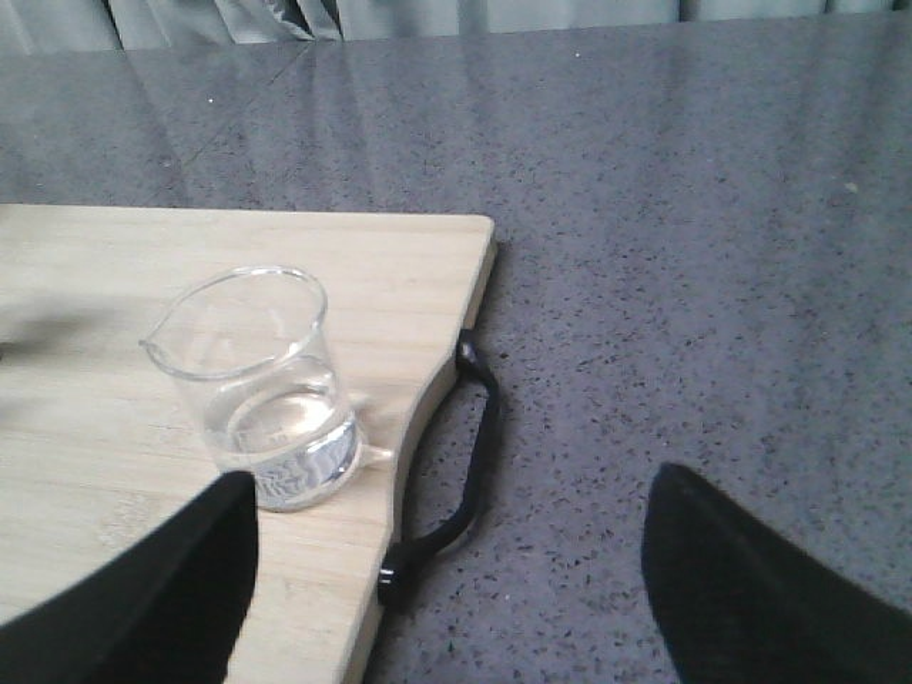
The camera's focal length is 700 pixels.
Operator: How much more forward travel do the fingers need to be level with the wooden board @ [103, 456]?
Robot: 11.6 cm
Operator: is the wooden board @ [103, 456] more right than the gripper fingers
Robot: no
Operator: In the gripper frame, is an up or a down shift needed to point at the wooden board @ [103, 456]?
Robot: down
